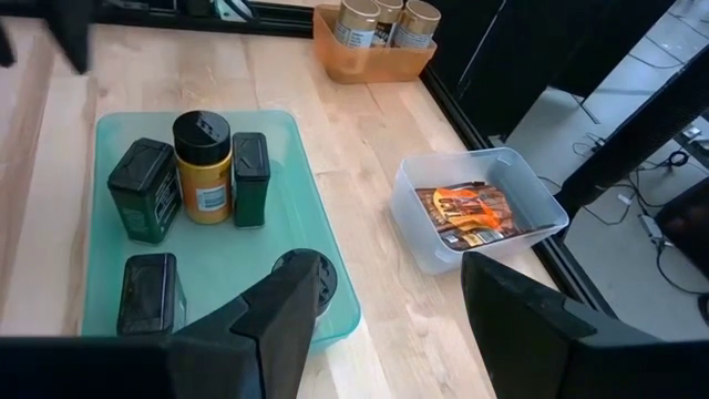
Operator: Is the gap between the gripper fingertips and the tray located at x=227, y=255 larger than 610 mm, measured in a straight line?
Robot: no
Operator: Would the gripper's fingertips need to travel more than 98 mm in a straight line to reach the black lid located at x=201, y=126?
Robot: yes
